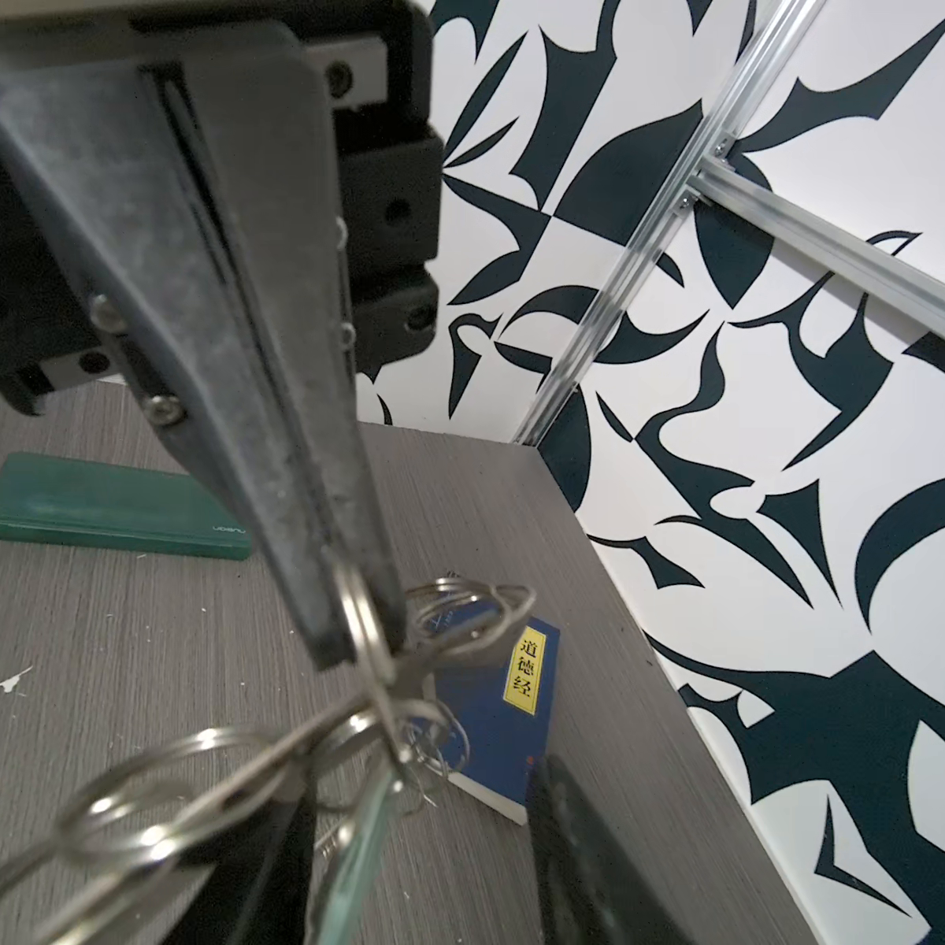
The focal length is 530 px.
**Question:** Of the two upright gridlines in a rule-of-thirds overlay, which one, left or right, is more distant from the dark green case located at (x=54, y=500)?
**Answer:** Right.

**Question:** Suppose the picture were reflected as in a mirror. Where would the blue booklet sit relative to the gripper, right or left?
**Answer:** Left.

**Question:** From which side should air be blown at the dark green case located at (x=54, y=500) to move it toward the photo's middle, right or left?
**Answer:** Left.

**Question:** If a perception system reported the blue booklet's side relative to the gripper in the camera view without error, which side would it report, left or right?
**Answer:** Right.

